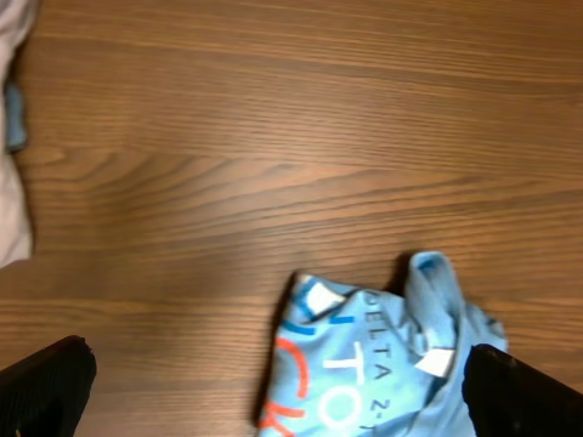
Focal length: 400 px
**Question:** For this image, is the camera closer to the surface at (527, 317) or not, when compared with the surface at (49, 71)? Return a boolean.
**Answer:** False

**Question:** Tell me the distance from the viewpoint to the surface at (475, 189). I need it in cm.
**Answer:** 38.7 centimeters from the camera.

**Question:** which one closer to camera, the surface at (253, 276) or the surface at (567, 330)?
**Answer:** It looks like the surface at (253, 276) is nearer.

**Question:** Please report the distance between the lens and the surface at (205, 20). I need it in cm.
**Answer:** 33.0 centimeters.

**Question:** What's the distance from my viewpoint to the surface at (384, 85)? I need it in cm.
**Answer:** Somewhere near 36.4 centimeters.

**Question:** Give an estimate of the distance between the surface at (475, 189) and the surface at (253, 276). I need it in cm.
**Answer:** They're about 23.0 centimeters apart.

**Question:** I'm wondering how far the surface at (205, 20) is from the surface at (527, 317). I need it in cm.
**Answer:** Close to 41.8 centimeters.

